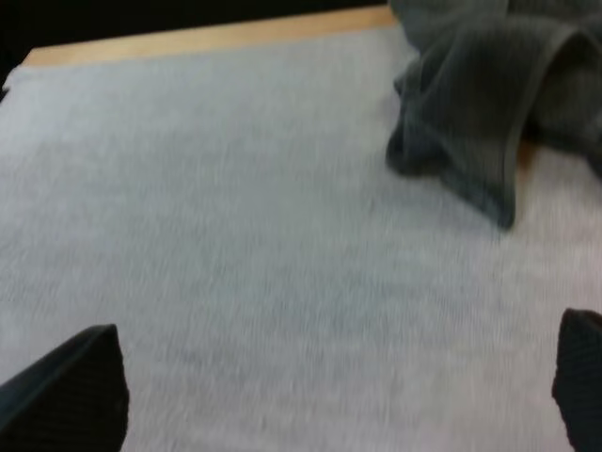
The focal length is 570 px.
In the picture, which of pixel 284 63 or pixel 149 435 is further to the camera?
pixel 284 63

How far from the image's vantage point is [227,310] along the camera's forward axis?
0.489m

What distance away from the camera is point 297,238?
507 millimetres

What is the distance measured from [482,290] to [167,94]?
450mm

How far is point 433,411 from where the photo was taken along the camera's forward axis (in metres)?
0.388

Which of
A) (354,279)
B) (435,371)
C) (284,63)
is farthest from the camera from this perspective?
(284,63)

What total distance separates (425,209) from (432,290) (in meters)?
0.077

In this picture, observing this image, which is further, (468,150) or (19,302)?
(19,302)

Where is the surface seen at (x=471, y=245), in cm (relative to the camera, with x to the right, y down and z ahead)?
(12.8, 0.8, 44.7)

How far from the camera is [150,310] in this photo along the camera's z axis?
1.695 feet

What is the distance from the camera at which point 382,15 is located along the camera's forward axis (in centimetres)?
63.6

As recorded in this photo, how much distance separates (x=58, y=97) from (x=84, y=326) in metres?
0.378

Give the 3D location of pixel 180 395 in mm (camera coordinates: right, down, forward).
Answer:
(-101, 127, 458)

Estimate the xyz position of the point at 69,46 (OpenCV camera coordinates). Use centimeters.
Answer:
(-34.7, -27.3, 83.9)

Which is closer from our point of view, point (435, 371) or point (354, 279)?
point (435, 371)

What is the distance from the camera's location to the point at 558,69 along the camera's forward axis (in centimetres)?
44.4

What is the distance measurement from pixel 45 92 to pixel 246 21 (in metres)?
0.296

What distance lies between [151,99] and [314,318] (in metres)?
0.385

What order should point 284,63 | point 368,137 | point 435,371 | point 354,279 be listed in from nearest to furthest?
point 435,371 → point 354,279 → point 368,137 → point 284,63

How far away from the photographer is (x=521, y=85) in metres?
0.417

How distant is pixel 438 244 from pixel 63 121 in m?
0.519

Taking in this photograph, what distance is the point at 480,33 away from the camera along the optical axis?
16.75 inches

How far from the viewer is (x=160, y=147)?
641 millimetres
